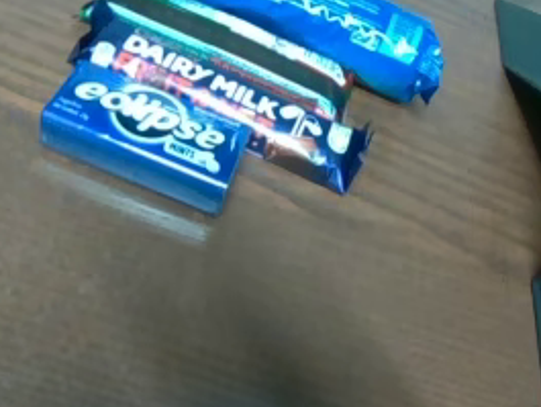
Question: Give me the range from the camera to pixel (172, 115).
1. 27.2 centimetres
2. 13.5 centimetres
3. 6.7 centimetres
4. 54.9 centimetres
Answer: 1. 27.2 centimetres

Question: Estimate the distance that separates pixel (76, 117) and pixel (103, 193).
1. 5.3 centimetres
2. 3.1 centimetres
Answer: 2. 3.1 centimetres

Question: how far away is pixel (92, 178) from the camera in this shot
1. 26.9 centimetres
2. 13.4 centimetres
Answer: 1. 26.9 centimetres

Question: How far back from the lens is pixel (1, 129)?
1. 89.1 centimetres
2. 40.1 centimetres
3. 59.8 centimetres
4. 26.9 centimetres
Answer: 4. 26.9 centimetres

Question: Give me the range from the camera to pixel (156, 101).
1. 8.8 centimetres
2. 27.4 centimetres
3. 5.0 centimetres
4. 15.5 centimetres
Answer: 2. 27.4 centimetres

Question: the depth at pixel (243, 103)?
1. 6.8 centimetres
2. 3.3 centimetres
3. 29.5 centimetres
4. 14.2 centimetres
Answer: 3. 29.5 centimetres

Question: How far from the camera would you say pixel (76, 117) is?
1. 47.5 centimetres
2. 25.8 centimetres
Answer: 2. 25.8 centimetres

